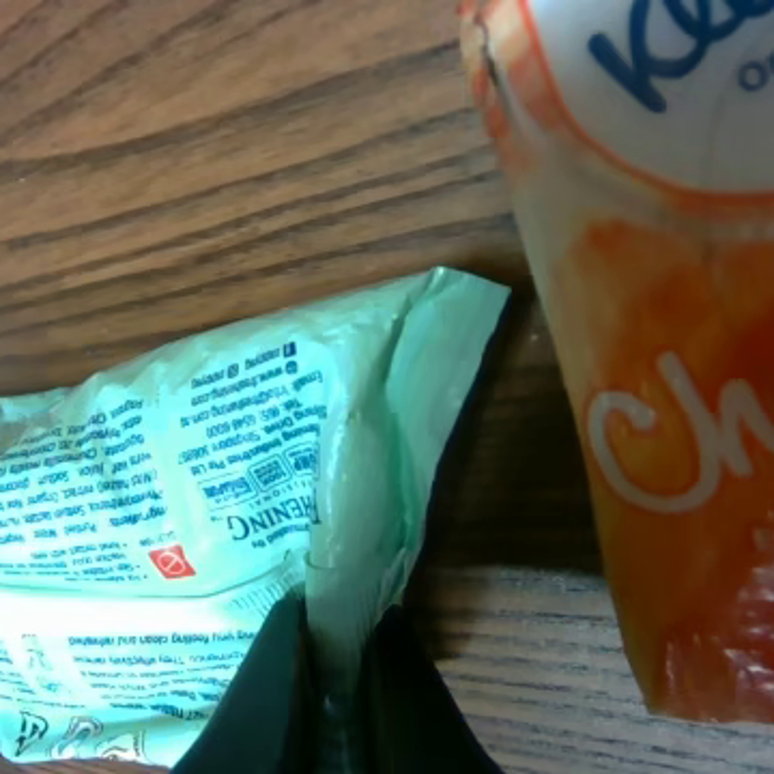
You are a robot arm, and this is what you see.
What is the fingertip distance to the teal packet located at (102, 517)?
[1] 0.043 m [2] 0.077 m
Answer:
1
